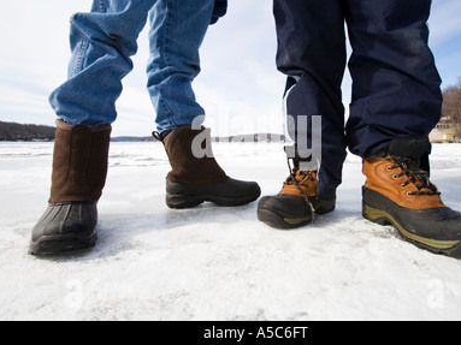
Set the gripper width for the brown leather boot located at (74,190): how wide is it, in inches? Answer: It measures about 4.4 in.
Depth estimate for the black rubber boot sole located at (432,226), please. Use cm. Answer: That's 61.6 cm.
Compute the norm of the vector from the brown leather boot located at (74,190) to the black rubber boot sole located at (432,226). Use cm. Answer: My estimate is 77.5 cm.
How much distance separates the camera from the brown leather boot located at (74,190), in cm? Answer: Around 68.8 cm.
